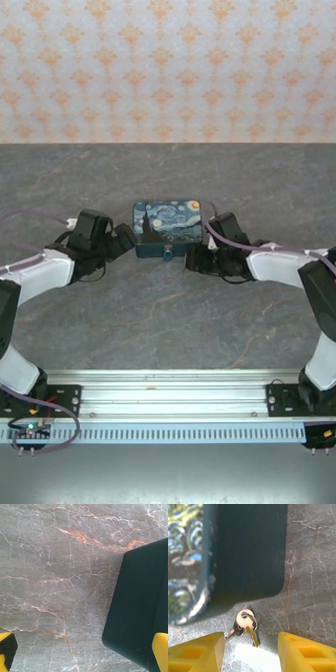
I want to know how far the table at <319, 574> is from the camera. Reply in plain English. Answer: The depth of the table at <319, 574> is 86 millimetres.
Estimate depth: the surface at <330, 642>. Reply in plain English. Answer: The surface at <330, 642> is at a depth of 84 millimetres.
Give me the range from the camera to the surface at <320, 637>. Reply in plain English. Answer: The range from the camera to the surface at <320, 637> is 87 millimetres.
The surface at <205, 641> or the key at <246, 621>: which one is nearer the camera? Reply in plain English. Answer: When the surface at <205, 641> and the key at <246, 621> are compared by distance to the camera, the closer is the surface at <205, 641>.
What depth would a depth sensor at the camera report for the surface at <280, 622>? Reply in plain English. Answer: In this image, the depth of the surface at <280, 622> is roughly 99 millimetres.
From where the camera is, is the surface at <199, 649> the more distant one compared to the surface at <294, 561>? Yes or no? Answer: No.
